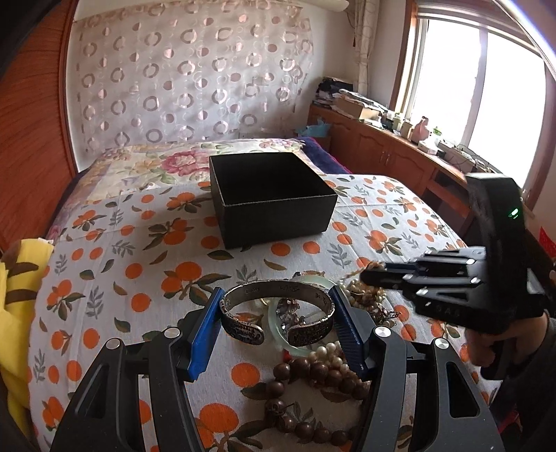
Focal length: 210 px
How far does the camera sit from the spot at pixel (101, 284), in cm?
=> The spot at pixel (101, 284) sits about 16.3 cm away.
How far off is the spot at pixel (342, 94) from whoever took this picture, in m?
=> Depth: 1.548 m.
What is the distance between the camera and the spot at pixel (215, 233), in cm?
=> Roughly 24.2 cm from the viewpoint.
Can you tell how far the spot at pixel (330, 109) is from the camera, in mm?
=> That's 1794 mm.
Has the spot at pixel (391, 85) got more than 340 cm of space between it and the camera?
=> No
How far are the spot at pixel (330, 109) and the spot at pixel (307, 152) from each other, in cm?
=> About 93.5 cm, straight-line.
